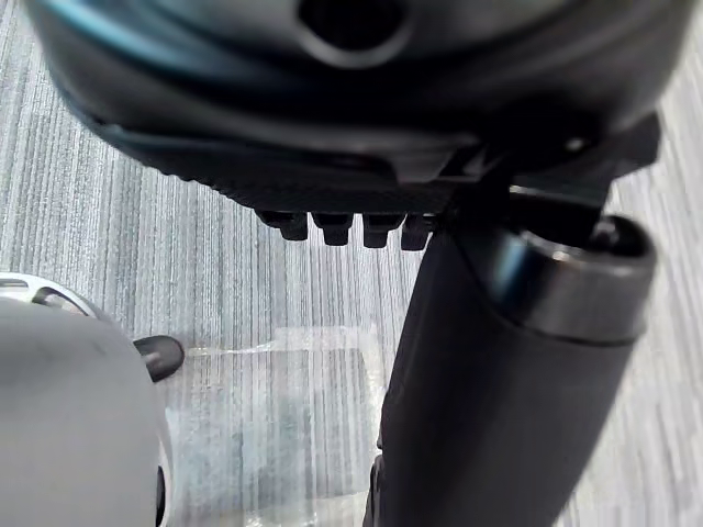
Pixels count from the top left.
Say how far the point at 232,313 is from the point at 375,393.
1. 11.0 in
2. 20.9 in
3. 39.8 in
1. 11.0 in

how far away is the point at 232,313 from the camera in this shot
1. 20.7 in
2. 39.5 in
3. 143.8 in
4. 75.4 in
1. 20.7 in

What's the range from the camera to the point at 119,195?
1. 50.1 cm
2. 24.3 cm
1. 50.1 cm

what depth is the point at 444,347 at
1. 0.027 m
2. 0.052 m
2. 0.052 m

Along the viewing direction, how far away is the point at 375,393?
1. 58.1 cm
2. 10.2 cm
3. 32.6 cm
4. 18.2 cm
1. 58.1 cm

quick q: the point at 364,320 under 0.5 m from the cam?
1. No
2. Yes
1. No

